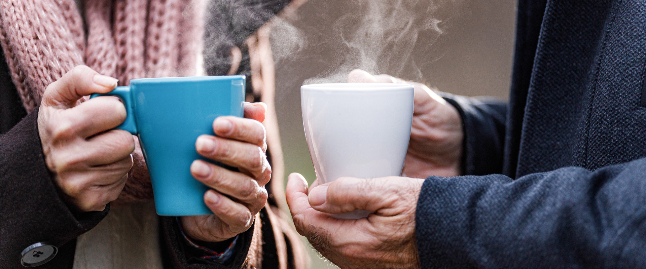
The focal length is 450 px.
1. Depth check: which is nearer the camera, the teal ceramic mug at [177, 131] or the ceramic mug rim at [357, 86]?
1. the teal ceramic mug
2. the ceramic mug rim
1
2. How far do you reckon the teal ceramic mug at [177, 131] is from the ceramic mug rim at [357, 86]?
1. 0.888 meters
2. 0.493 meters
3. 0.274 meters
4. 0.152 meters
4
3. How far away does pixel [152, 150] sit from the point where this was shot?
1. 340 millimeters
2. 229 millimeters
1
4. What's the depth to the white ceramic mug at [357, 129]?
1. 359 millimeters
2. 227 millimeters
1
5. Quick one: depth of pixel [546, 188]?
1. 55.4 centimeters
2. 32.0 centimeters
2
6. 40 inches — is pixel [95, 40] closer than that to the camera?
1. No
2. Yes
2
